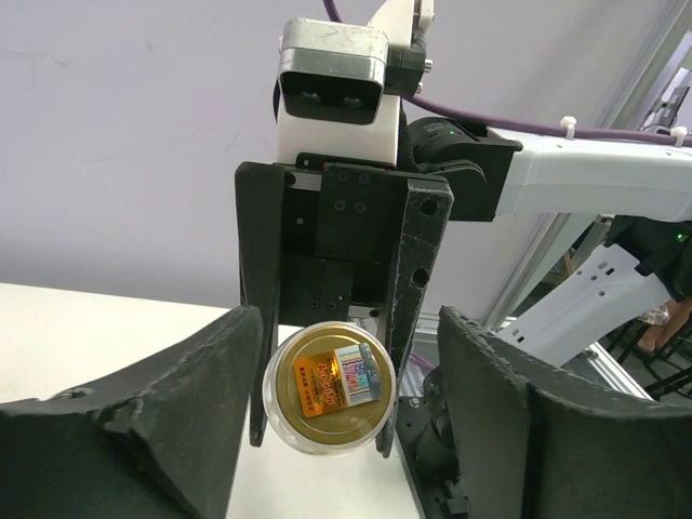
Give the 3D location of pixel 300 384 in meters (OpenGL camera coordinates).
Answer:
(-0.014, -0.037, -0.130)

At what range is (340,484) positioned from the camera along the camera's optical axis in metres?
0.46

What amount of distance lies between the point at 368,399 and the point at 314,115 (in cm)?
12.6

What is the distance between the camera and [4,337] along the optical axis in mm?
487

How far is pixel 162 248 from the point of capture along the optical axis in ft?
2.06

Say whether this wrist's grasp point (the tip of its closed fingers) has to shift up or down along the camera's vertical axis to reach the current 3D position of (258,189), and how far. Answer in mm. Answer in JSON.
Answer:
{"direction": "up", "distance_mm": 51}

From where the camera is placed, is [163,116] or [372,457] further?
[163,116]

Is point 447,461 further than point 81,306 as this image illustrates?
No

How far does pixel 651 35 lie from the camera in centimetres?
58.4

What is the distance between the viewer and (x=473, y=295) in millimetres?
813

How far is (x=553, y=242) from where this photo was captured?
0.73 metres

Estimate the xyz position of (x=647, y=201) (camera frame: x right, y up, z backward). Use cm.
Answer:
(23.7, 4.9, -33.0)

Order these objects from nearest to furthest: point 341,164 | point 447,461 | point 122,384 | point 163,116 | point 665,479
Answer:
1. point 665,479
2. point 122,384
3. point 341,164
4. point 447,461
5. point 163,116

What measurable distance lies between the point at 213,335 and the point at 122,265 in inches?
23.62

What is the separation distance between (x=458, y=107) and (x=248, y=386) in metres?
0.56

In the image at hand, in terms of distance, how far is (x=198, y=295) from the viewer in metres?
0.69

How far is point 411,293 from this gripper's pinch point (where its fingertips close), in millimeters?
55

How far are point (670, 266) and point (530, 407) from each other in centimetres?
37.9

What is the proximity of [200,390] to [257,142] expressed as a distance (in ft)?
1.73

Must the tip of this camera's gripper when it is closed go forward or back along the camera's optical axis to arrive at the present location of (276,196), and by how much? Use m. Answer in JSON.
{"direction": "forward", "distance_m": 0.040}

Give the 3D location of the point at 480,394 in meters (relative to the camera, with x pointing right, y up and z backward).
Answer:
(0.031, -0.030, -0.098)

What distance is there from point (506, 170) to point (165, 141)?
445mm

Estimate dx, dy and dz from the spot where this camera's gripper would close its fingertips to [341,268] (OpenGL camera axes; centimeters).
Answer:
(-0.3, 1.5, -7.5)

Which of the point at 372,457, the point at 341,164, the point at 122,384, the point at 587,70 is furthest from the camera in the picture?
the point at 587,70

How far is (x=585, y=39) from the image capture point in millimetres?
572

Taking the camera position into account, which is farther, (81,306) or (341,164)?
(81,306)

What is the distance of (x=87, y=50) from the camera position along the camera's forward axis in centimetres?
47.8
